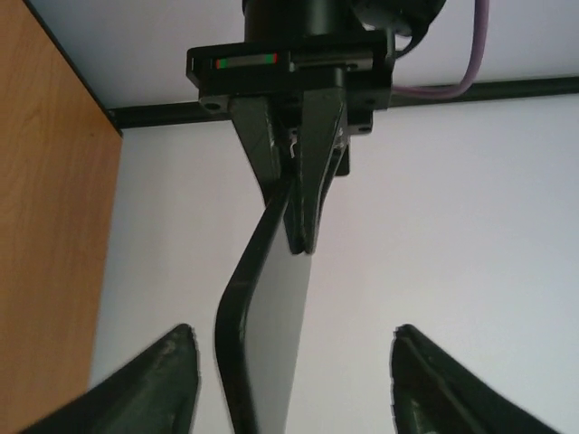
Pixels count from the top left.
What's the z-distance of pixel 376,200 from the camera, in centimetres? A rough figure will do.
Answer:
62 centimetres
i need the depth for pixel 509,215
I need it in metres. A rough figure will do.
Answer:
0.60 metres
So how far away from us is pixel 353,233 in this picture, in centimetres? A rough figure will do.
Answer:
59 centimetres
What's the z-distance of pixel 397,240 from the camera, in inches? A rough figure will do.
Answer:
23 inches
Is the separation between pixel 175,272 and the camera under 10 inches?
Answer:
no
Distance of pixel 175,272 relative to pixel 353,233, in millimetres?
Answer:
297 millimetres
